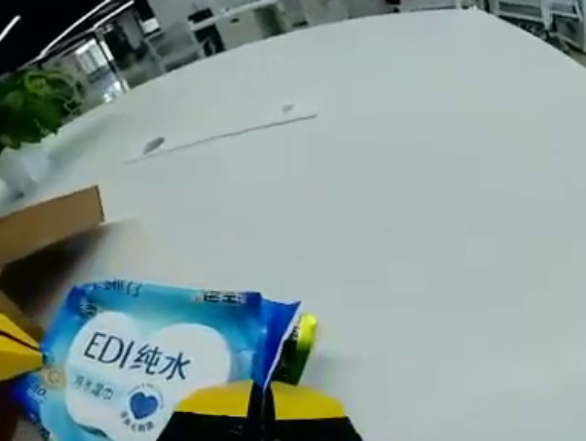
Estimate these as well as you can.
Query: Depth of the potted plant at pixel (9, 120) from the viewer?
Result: Around 469 millimetres.
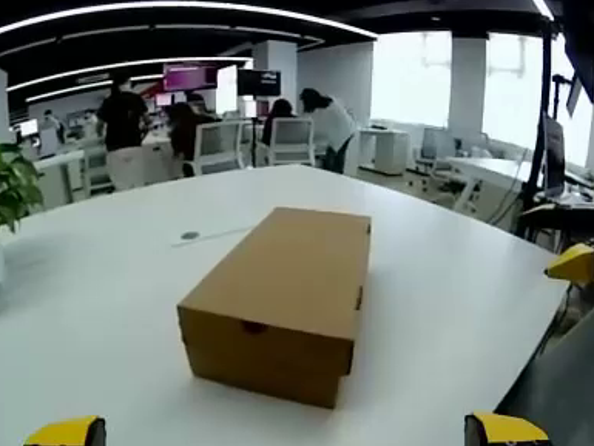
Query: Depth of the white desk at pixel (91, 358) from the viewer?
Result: Around 305 millimetres.
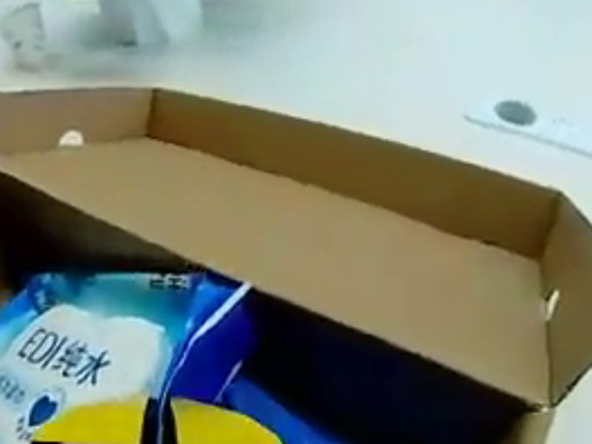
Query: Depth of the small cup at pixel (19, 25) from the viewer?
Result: Around 535 millimetres.
